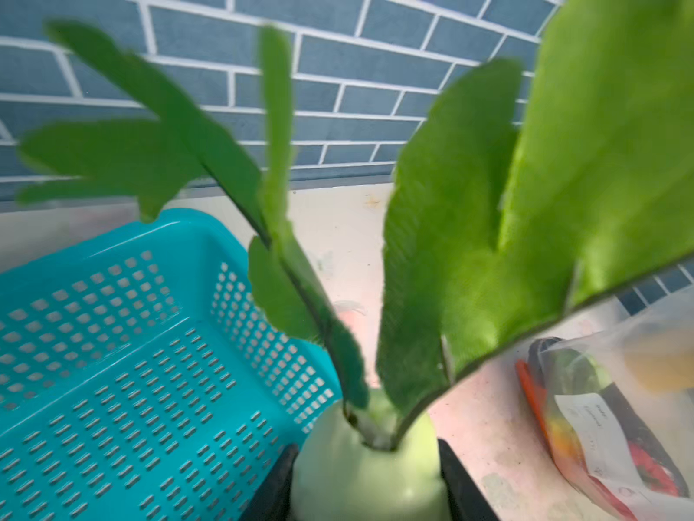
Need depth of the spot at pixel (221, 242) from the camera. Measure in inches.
9.2 inches
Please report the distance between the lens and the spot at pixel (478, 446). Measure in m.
0.319 meters
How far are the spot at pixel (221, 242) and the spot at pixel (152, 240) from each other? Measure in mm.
46 millimeters
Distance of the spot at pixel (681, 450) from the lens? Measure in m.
0.191 meters
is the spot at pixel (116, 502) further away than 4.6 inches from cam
yes
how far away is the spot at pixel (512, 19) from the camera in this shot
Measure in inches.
15.1 inches
